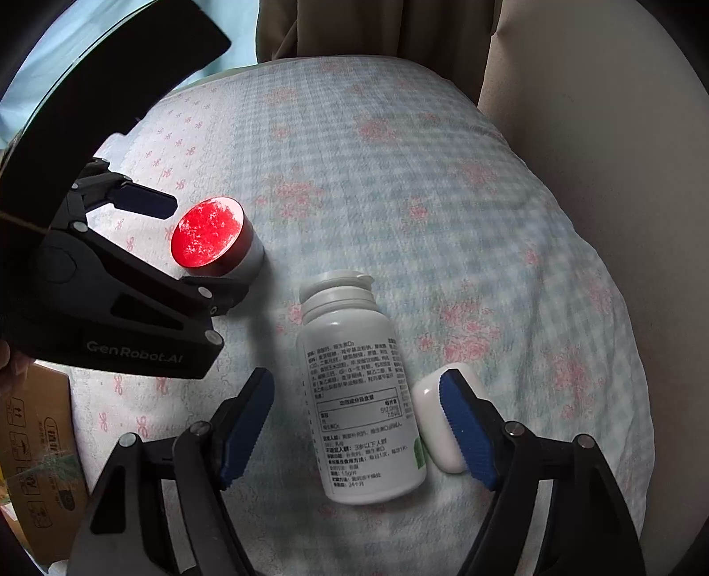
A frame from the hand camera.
Q: Looking at this photo, what's the depth of the spot at (446, 502)? Report lengths in centimeters.
A: 11.2 cm
Q: Looking at this photo, what's the depth of the spot at (489, 137)? Report lengths in centimeters.
A: 26.8 cm
Q: Looking at this photo, what's the depth of the spot at (303, 254)? Report lengths in centimeters.
A: 18.0 cm
